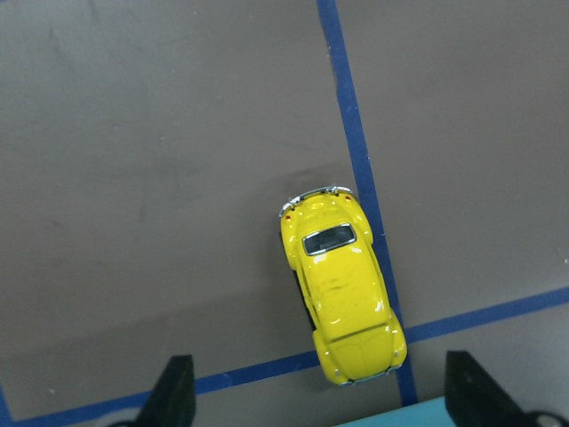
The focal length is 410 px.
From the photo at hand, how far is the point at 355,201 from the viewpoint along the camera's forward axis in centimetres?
22.0

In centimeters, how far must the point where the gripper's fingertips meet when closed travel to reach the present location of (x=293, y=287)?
8.1

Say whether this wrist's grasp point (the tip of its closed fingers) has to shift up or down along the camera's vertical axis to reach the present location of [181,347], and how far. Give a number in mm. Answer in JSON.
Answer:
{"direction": "down", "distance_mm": 21}

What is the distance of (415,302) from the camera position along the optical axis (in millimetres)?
243

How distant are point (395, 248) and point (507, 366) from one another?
0.336ft

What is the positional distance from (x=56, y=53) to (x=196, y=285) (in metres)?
0.15

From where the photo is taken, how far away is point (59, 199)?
229 millimetres

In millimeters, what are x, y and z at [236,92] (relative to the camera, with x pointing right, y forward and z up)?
(-27, 224, 65)

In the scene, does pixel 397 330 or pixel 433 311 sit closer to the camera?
pixel 397 330

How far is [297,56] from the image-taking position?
0.22 m

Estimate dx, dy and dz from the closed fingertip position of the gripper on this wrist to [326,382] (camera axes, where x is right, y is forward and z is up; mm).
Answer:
(12, 88, -43)

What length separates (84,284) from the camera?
0.24 meters

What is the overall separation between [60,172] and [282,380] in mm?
174

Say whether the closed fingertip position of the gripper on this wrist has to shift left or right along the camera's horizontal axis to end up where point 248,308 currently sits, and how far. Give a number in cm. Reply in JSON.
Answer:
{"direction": "left", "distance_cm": 3.4}

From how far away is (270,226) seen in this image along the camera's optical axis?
23.5cm

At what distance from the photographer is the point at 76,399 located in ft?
0.81

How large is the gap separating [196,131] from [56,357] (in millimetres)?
156

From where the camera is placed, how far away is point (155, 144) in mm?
226

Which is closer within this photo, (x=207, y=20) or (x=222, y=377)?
(x=207, y=20)

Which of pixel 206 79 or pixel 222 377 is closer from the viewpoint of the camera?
pixel 206 79

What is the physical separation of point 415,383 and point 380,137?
149 mm

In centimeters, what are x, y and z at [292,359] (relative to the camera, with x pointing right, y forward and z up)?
(0.3, 24.6, -8.7)

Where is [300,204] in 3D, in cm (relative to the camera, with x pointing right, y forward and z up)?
(0.7, 21.7, 0.5)

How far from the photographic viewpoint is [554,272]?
242 mm
